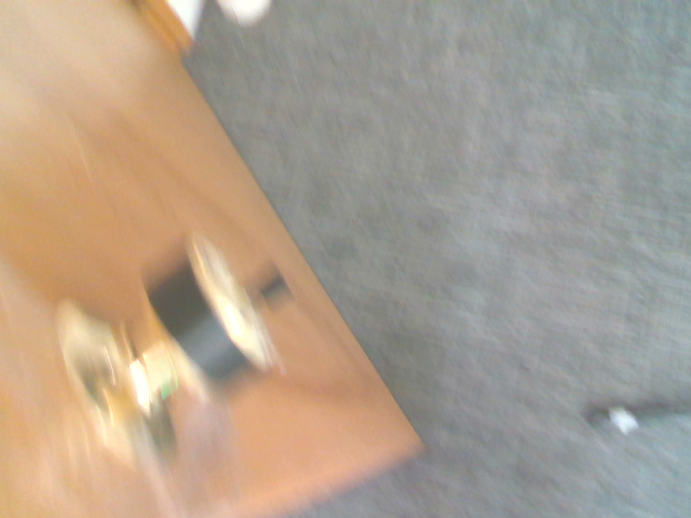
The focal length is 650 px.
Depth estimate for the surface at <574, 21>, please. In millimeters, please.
The camera is 1199 mm from the surface at <574, 21>.
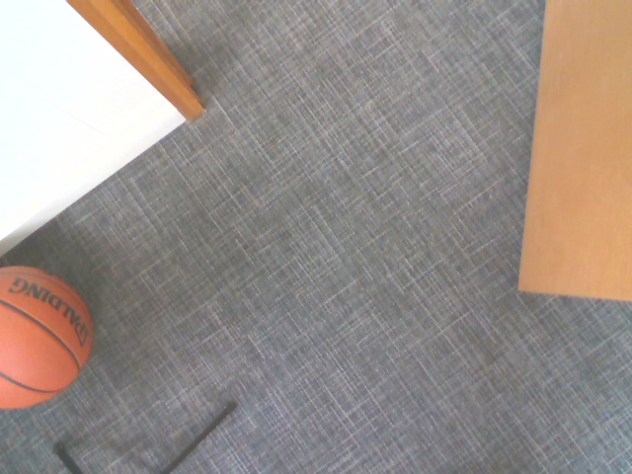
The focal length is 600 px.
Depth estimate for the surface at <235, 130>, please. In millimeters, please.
The camera is 1091 mm from the surface at <235, 130>.
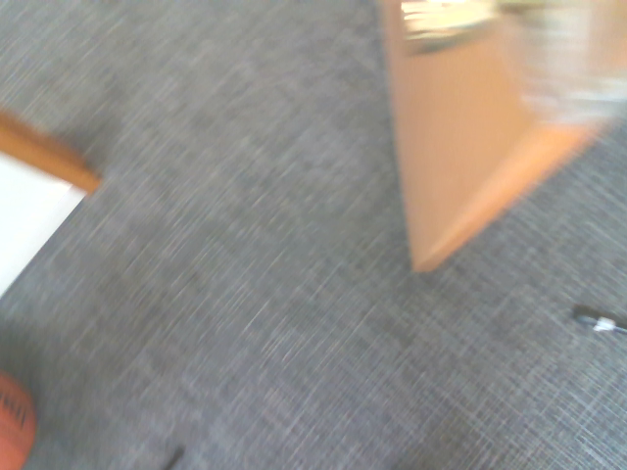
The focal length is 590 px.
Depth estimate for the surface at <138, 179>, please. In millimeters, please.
The camera is 1190 mm from the surface at <138, 179>.
